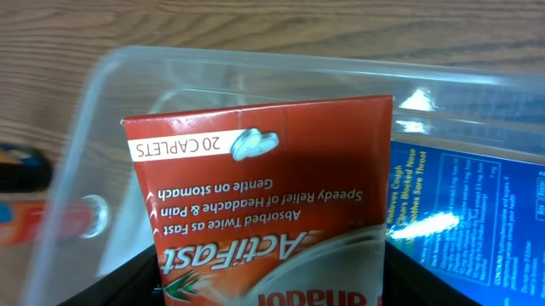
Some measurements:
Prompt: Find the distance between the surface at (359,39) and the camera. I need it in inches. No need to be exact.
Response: 7

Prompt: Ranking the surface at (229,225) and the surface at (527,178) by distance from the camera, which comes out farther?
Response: surface at (527,178)

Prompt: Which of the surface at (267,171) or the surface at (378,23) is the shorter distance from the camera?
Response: surface at (267,171)

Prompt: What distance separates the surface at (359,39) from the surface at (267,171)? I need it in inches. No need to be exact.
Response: 6

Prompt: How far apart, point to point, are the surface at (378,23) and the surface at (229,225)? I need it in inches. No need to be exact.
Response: 7

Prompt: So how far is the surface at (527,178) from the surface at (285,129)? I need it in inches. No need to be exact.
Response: 5

